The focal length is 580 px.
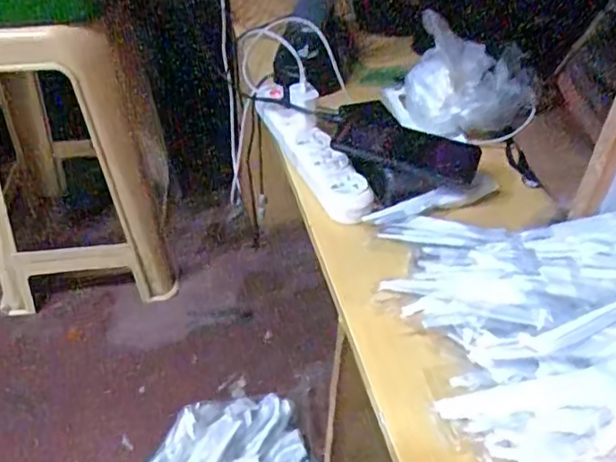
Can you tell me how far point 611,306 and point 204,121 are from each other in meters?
0.962

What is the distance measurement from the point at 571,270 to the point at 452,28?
1.331ft

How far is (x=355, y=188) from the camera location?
634 mm

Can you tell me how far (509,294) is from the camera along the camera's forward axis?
1.614 ft

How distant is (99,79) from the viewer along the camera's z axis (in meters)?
0.999

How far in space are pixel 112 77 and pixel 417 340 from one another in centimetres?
75.6

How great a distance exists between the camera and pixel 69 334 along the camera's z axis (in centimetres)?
123.8

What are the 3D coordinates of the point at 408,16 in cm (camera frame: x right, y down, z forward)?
(16.2, -34.4, 92.6)

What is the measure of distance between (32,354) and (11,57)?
635 mm

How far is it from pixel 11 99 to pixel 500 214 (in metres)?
0.832

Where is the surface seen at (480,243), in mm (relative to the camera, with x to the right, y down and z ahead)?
(166, 12, 558)

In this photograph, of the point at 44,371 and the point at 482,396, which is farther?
the point at 44,371

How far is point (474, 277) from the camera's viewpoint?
0.526 m

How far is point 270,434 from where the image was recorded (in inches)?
39.36

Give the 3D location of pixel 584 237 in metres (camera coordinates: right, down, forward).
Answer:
(0.234, 0.006, 0.493)

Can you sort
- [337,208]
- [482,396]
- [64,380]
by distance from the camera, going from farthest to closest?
1. [64,380]
2. [337,208]
3. [482,396]

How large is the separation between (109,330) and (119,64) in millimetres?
565

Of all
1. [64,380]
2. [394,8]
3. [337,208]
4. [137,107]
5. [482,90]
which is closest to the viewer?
[337,208]

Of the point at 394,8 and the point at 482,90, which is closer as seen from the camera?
the point at 482,90

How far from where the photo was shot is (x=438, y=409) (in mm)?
451

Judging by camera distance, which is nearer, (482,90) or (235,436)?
(482,90)

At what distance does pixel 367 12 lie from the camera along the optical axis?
0.899m

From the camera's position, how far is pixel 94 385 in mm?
1203
